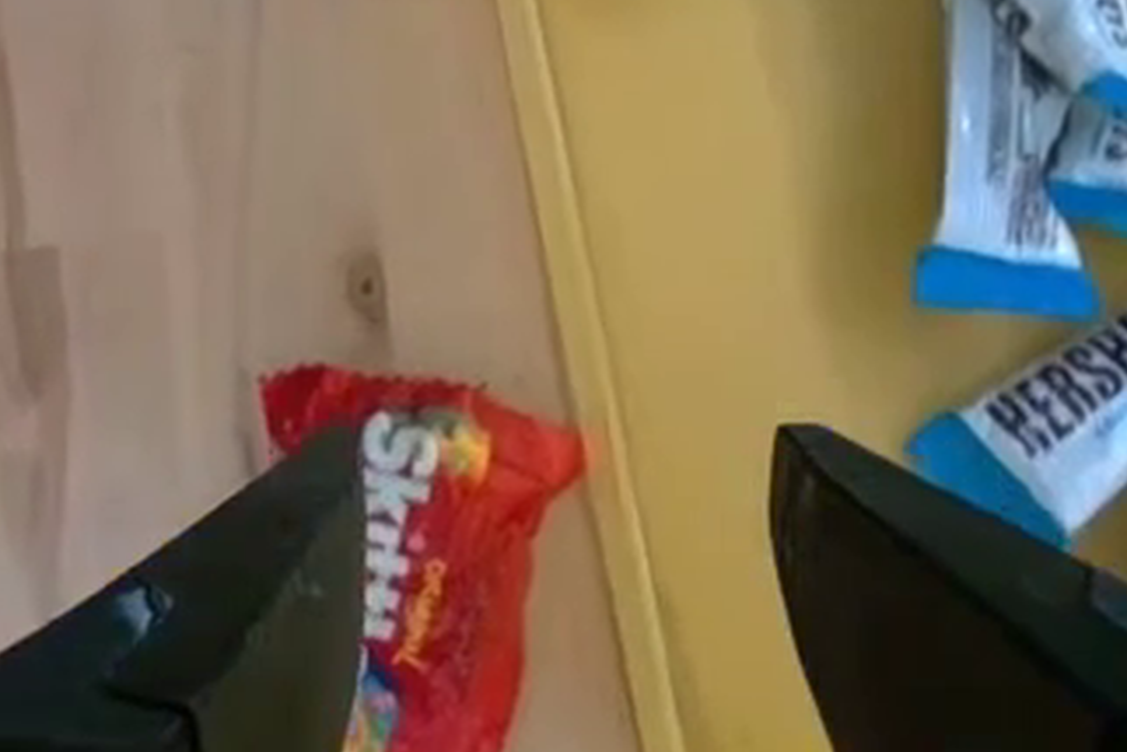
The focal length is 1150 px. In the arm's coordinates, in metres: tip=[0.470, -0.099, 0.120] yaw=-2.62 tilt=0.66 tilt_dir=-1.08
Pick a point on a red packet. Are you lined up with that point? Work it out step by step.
Red packet: pixel (411, 599)
Spot straight below the gripper: (532, 565)
Gap right in the picture ~ -0.022 m
Gap up in the picture ~ -0.007 m
Picture right, in the arm's axes = (cos(yaw), sin(yaw)) = (cos(-2.62), sin(-2.62)) = (-0.867, -0.498)
Picture up, in the arm's axes = (-sin(yaw), cos(yaw)) = (0.498, -0.867)
Move = gap right * picture right + gap up * picture up = -0.022 * (-0.867, -0.498) + (-0.007) * (0.498, -0.867) = (0.016, 0.017) m
New position = tip + move = (0.470, -0.099) + (0.016, 0.017) = (0.486, -0.082) m
Distance to move = sqrt(0.016**2 + 0.017**2) = 0.023 m
Lined up (within 0.02 m)? 0.023 >= 0.02, so no
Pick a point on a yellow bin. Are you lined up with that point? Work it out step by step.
Yellow bin: pixel (778, 271)
Spot straight below the gripper: (532, 565)
Gap right in the picture ~ 0.052 m
Gap up in the picture ~ 0.060 m
Picture right, in the arm's axes = (cos(yaw), sin(yaw)) = (cos(-2.62), sin(-2.62)) = (-0.867, -0.498)
Picture up, in the arm's axes = (-sin(yaw), cos(yaw)) = (0.498, -0.867)
Move = gap right * picture right + gap up * picture up = 0.052 * (-0.867, -0.498) + 0.060 * (0.498, -0.867) = (-0.015, -0.078) m
New position = tip + move = (0.470, -0.099) + (-0.015, -0.078) = (0.455, -0.177) m
Distance to move = sqrt((-0.015)**2 + (-0.078)**2) = 0.079 m
Lined up (within 0.02 m)? 0.079 >= 0.02, so no
